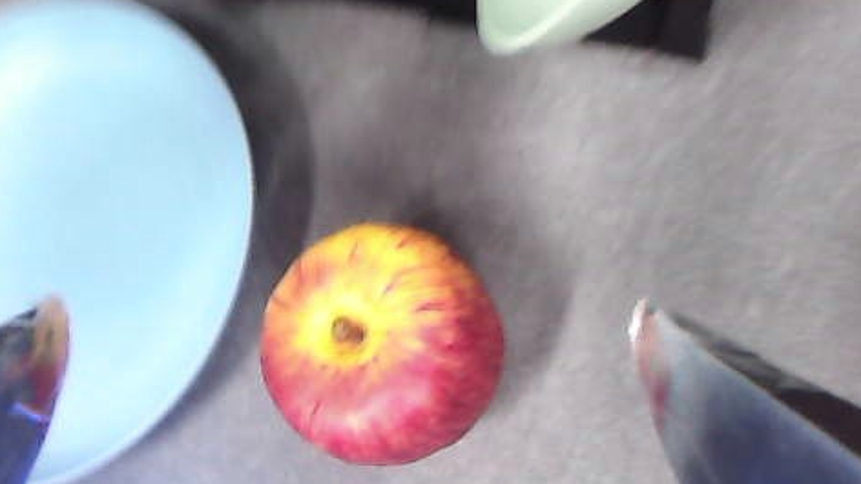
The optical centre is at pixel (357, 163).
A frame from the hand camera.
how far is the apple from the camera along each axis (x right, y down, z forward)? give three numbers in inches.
(0.3, 1.8, 9.1)
